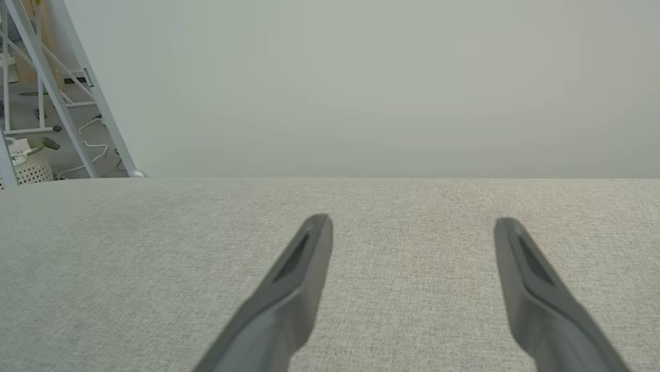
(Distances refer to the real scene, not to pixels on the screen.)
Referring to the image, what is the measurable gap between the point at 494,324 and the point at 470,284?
39mm

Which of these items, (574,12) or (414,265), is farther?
(574,12)

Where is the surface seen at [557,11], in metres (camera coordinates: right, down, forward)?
(0.288, -0.224, 0.484)

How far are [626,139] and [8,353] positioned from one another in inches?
27.48

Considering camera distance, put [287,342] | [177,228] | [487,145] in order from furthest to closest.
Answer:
[487,145], [177,228], [287,342]

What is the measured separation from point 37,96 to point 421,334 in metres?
2.928

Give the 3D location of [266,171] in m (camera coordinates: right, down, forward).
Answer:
(-0.117, -0.027, 0.801)

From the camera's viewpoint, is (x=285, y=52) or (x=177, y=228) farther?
(x=285, y=52)

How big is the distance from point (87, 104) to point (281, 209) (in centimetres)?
276.3

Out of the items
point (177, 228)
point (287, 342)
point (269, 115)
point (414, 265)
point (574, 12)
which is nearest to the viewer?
point (287, 342)

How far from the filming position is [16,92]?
252.4 cm

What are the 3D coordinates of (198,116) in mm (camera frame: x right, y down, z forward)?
(-234, -126, 792)

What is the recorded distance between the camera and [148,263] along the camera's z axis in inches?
14.69

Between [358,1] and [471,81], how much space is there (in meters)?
0.194

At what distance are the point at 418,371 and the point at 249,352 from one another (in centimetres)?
18.5

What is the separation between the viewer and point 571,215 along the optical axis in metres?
0.337

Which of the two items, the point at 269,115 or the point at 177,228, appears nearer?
the point at 177,228

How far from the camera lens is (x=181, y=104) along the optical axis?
2.607 ft

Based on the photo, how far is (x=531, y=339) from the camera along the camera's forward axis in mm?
75

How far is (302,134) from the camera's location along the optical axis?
727 millimetres

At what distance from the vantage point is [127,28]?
75.2cm

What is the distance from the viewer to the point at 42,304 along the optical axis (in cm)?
35.1

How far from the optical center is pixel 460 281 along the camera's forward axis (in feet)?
0.928
